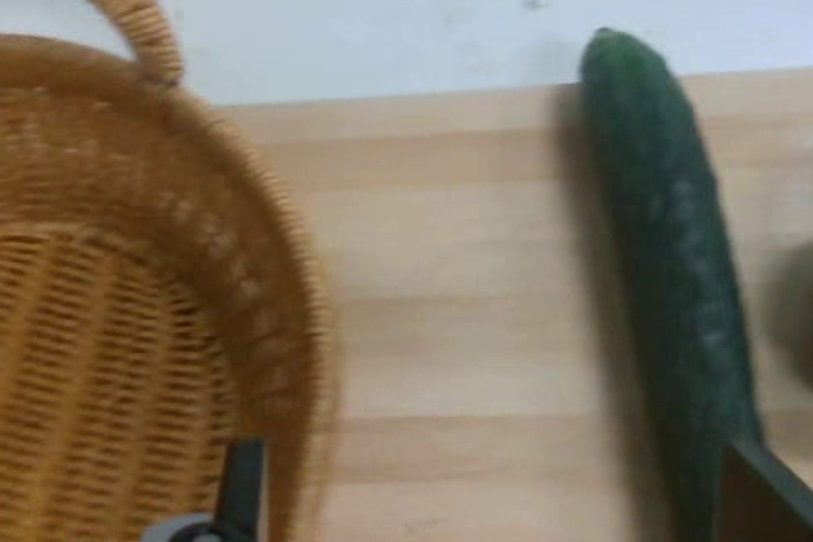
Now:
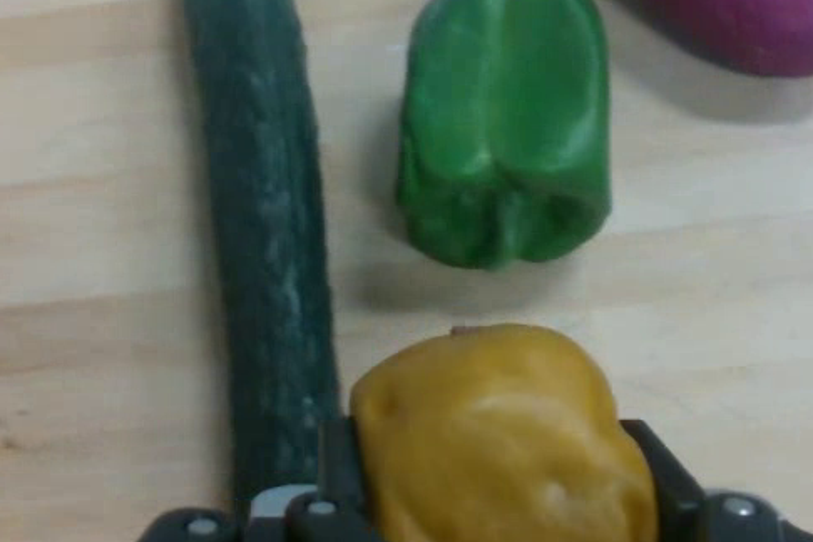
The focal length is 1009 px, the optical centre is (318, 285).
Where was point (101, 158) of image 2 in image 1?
[494, 279]
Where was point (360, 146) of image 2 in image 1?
[759, 288]
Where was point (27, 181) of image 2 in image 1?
[422, 296]
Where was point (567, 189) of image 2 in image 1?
out of view
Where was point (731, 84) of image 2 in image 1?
out of view
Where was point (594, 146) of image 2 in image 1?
out of view
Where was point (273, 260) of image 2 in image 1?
[726, 400]
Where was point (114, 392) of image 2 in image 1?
[522, 511]
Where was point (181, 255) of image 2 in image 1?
[581, 380]
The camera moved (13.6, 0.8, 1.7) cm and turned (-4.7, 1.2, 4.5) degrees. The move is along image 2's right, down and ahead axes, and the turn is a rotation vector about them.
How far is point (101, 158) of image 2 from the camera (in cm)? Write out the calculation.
Same point in image 1: (494, 279)
Lens distortion: small
Corrected for the turn = (494, 279) rotated by (4.7, -1.2, -4.5) degrees = (469, 183)
Parallax in x = 469 - 101 = 368 px
Pixels from centre = 469 - 318 = 151 px
Depth = (focal length · move right - pixels from centre · move ahead) / parallax = (1009 · 13.6 - 151 · 1.7) / 368 = (13722.4 - 256.7) / 368 = 13465.7 / 368 = 36.6 cm
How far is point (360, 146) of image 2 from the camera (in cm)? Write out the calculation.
Same point in image 1: (759, 288)
Lens distortion: small
Corrected for the turn = (759, 288) rotated by (4.7, -1.2, -4.5) degrees = (732, 172)
Parallax in x = 732 - 360 = 372 px
Pixels from centre = 732 - 318 = 414 px
Depth = (focal length · move right - pixels from centre · move ahead) / parallax = (1009 · 13.6 - 414 · 1.7) / 372 = (13722.4 - 703.8) / 372 = 13018.6 / 372 = 35.0 cm
